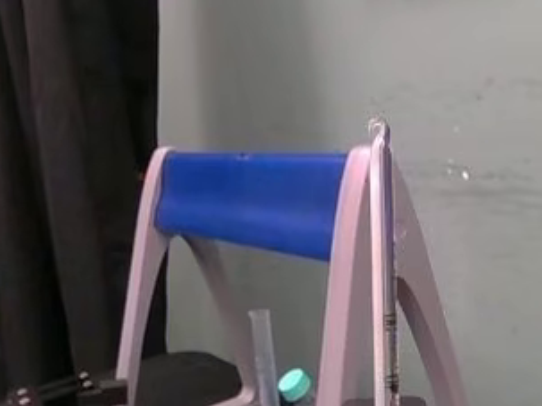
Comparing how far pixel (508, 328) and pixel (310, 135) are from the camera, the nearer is pixel (508, 328).
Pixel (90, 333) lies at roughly 103.9cm from the camera.
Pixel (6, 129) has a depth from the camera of 109.8cm.
